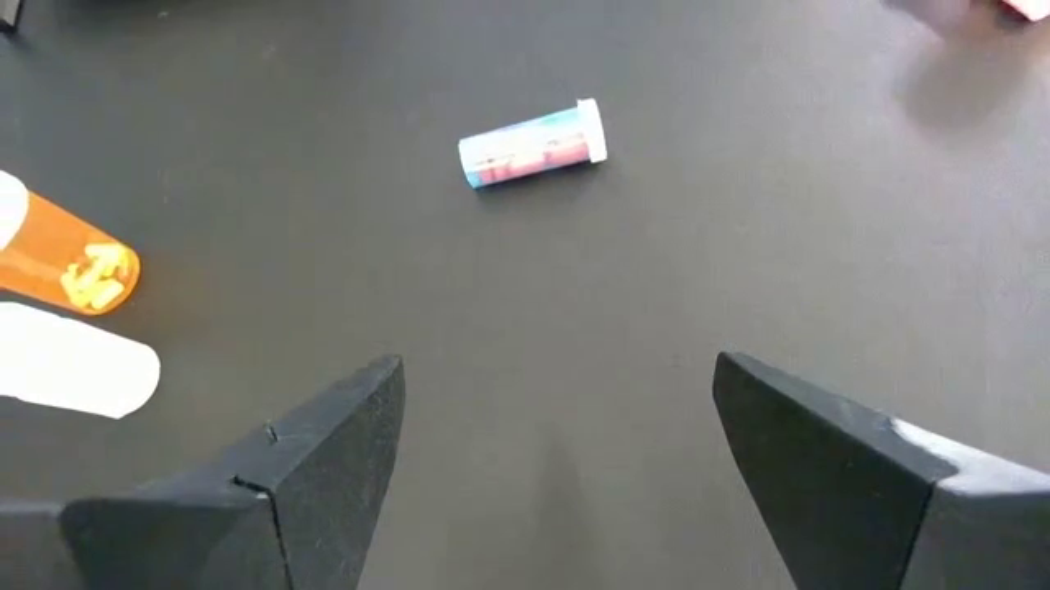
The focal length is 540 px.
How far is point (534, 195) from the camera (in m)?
0.243
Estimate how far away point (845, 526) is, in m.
0.071
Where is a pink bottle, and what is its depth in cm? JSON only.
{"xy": [532, 146], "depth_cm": 23.3}
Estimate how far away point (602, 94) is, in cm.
25.9
